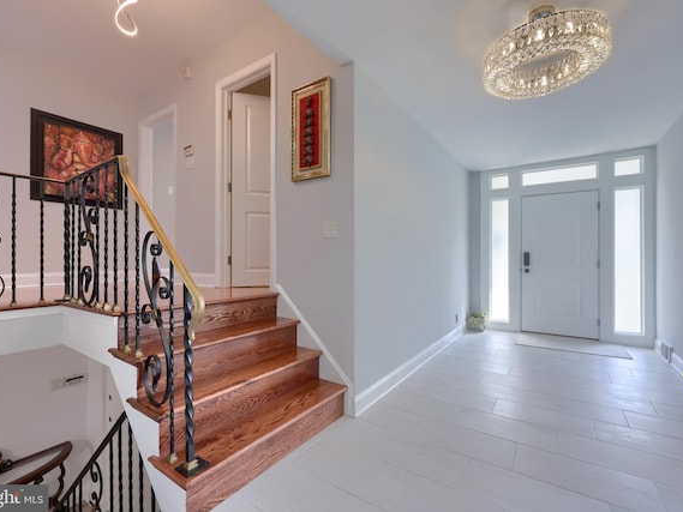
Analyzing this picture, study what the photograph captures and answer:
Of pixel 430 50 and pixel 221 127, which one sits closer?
pixel 430 50

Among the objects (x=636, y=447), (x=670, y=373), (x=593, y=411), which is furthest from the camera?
(x=670, y=373)

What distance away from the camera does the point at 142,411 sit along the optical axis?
1.54 metres

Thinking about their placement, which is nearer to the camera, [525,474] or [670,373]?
[525,474]

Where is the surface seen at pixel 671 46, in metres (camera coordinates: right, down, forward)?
(2.16, -1.37, 1.99)

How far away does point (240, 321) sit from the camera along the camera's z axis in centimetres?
238

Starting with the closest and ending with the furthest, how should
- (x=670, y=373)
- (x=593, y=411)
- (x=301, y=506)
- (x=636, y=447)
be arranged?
(x=301, y=506) → (x=636, y=447) → (x=593, y=411) → (x=670, y=373)

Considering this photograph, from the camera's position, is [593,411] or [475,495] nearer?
[475,495]

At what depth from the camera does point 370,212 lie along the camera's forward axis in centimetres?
241

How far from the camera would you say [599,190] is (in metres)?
4.08

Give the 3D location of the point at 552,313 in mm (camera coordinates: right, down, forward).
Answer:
(3018, 821, 4386)

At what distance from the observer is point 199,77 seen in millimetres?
3436

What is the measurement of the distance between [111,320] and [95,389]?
3.01 metres

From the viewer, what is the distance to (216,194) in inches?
125

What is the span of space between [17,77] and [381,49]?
3.88m

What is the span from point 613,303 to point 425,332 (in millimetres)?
2764

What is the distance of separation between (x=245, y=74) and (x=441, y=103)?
6.04 ft

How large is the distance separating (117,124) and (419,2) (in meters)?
4.09

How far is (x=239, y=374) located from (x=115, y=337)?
2.35 ft

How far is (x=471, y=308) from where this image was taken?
499 centimetres

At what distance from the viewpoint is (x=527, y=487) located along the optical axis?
1526 millimetres

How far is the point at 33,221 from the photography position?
3.50 m

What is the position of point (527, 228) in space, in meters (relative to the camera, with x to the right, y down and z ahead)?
(2.76, -0.41, 4.56)
